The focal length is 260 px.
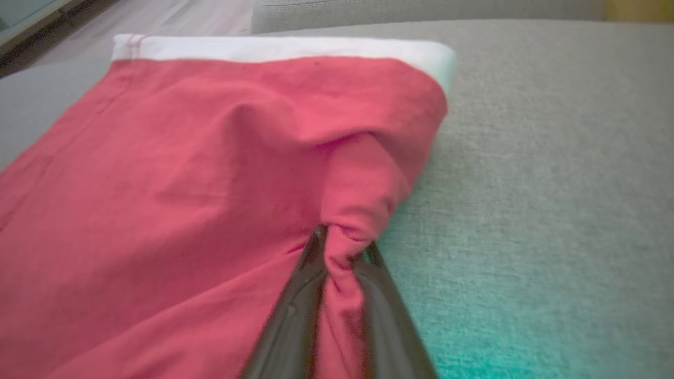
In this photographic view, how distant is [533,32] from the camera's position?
18.8 cm

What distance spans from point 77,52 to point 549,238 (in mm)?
2149

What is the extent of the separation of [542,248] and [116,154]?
0.546 ft

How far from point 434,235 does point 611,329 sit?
0.06 meters

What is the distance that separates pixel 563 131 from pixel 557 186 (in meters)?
0.04

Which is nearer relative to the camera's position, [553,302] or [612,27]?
[553,302]

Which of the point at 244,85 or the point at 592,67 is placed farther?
the point at 592,67

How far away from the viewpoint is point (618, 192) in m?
0.10

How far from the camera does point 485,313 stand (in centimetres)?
8.3

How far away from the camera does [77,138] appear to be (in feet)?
0.35

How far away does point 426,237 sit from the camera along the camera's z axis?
0.10m

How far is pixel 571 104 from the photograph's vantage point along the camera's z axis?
5.16 inches

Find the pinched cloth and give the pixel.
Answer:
[342,247]

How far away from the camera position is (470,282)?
3.49 inches

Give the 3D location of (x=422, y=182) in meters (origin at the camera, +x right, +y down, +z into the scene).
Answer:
(0.037, -0.012, 0.112)

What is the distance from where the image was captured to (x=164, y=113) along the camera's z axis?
0.348 ft

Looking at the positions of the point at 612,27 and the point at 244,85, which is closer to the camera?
the point at 244,85

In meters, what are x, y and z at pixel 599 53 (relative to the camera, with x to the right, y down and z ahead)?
(0.173, -0.104, 0.161)
